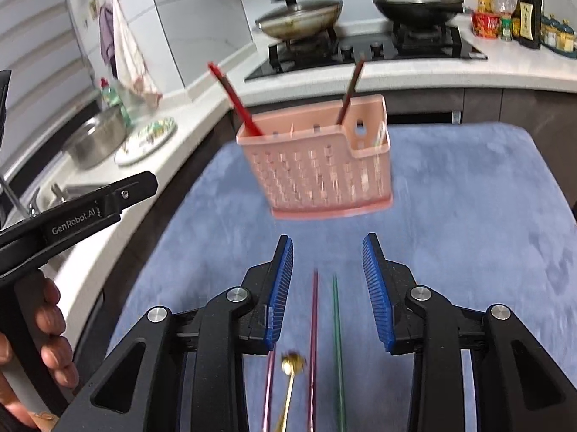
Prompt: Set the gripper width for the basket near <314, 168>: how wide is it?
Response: Approx. 17.7 centimetres

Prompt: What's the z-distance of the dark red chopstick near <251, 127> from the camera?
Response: Approx. 35.1 centimetres

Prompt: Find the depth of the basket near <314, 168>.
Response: Approx. 33.3 centimetres

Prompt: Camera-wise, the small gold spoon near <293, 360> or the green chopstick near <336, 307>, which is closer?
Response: The small gold spoon

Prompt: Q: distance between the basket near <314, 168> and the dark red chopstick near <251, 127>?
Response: Approx. 10.6 centimetres

